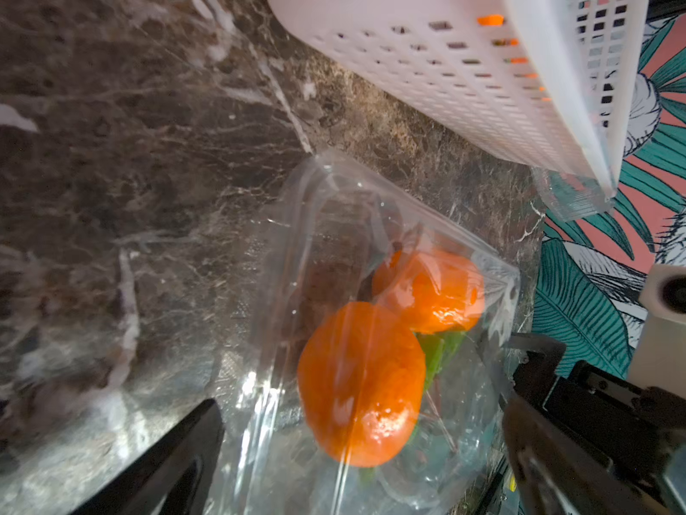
> Tell me the distance between the container seen at (294, 249) and the basket wall seen at (468, 89). Answer in a sentence.
The estimated distance from the basket wall seen at (468, 89) to the container seen at (294, 249) is 4.0 inches.
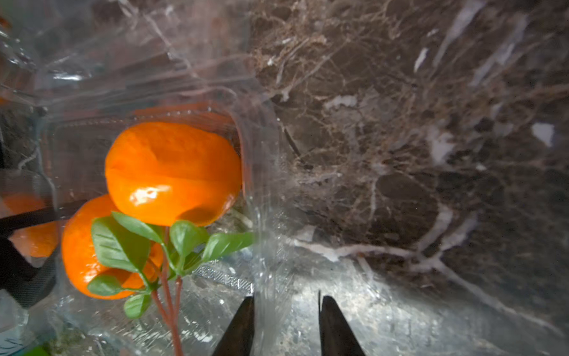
> Tell me the distance between the surface at (412, 172) and the surface at (246, 201). Answer in a sentence.
The estimated distance from the surface at (246, 201) to the surface at (412, 172) is 3.7 inches.
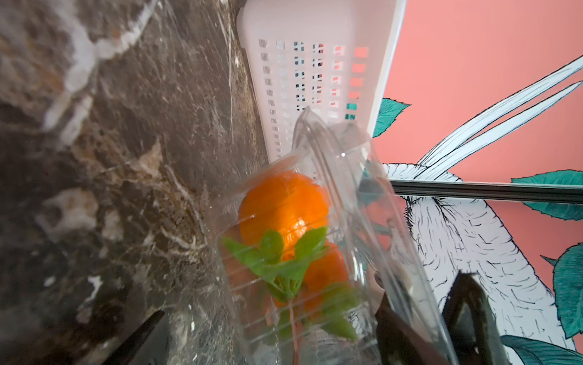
> Tell me the distance between the surface at (497, 253) and the basket seen at (305, 23). Answer in a sentence.
The estimated distance from the basket seen at (305, 23) to the surface at (497, 253) is 32.3 inches.
